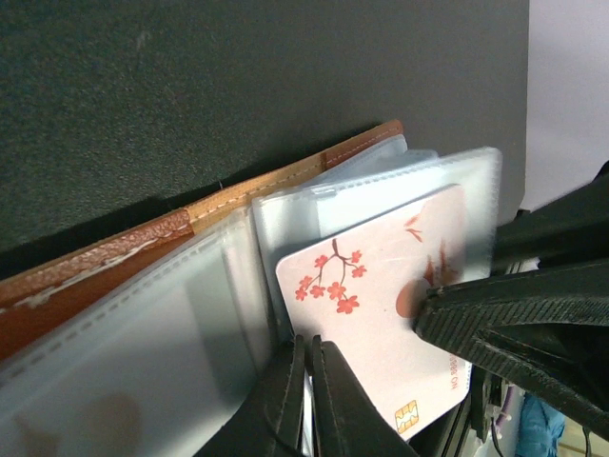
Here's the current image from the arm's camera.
Check: the pinkish-white credit card at (381, 314) nearer than 200 millimeters to camera? Reply YES or NO.

YES.

How much distance separates the camera from the spot at pixel (230, 163)?

81 millimeters.

How far is the pinkish-white credit card at (381, 314) located from the spot at pixel (483, 355)?

33 millimeters.

Give the depth of the spot at pixel (239, 85) relative to the camera.

82 millimeters.

